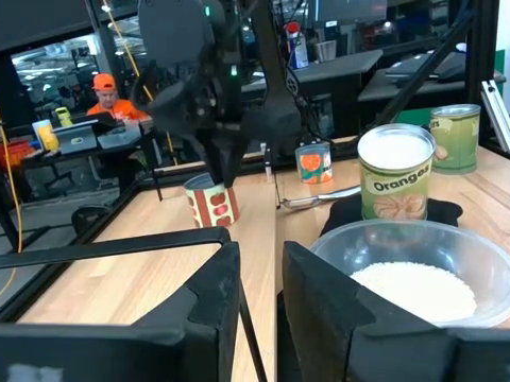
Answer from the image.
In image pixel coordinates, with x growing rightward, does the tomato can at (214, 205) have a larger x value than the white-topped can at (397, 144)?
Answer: No
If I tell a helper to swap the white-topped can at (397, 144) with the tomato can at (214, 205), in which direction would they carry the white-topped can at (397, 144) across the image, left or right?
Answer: Left
